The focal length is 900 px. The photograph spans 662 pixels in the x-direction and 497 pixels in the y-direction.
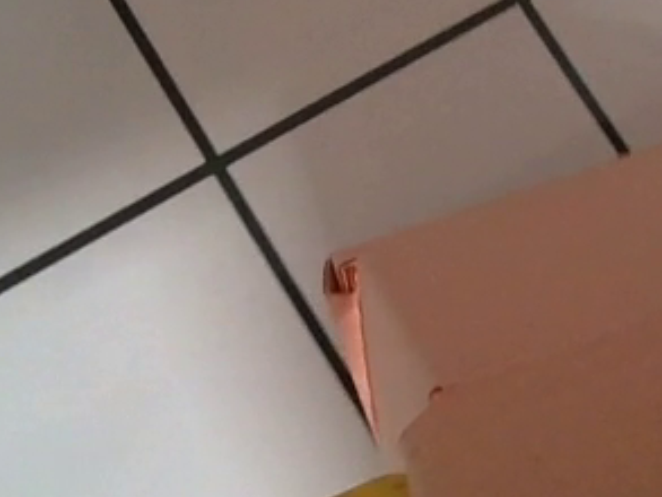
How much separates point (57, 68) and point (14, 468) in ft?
0.338

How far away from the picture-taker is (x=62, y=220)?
23.8cm

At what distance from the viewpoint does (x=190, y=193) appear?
24.0 centimetres

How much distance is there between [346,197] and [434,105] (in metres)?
0.036

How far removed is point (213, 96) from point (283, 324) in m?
0.065

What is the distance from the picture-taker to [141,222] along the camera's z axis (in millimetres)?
238

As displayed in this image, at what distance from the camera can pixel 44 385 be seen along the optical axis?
0.759 ft

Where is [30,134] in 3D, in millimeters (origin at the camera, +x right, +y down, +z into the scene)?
(-78, -30, 241)

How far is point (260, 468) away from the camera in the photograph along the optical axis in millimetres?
230

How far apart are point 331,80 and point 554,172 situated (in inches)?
2.65

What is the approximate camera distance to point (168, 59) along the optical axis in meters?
0.245

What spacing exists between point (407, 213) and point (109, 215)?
0.257 feet

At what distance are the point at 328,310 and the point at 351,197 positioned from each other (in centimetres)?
3.1

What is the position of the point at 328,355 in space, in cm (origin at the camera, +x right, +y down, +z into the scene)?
(0.0, 2.8, 23.5)

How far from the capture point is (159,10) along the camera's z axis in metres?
0.247

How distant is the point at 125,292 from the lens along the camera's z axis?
0.773 ft

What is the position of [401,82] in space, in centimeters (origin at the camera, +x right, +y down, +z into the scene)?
(2.0, -4.6, 24.7)

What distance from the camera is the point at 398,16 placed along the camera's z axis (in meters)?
0.250
